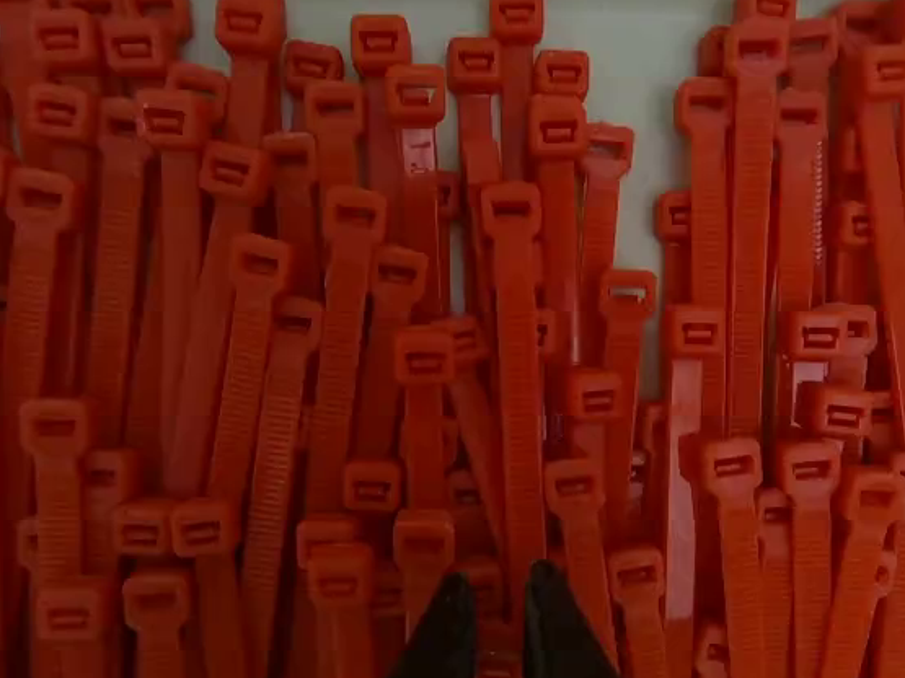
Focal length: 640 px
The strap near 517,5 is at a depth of 10.7 centimetres.
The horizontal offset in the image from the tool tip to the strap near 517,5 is 0.3 centimetres right.
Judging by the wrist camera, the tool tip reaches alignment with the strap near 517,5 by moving up.
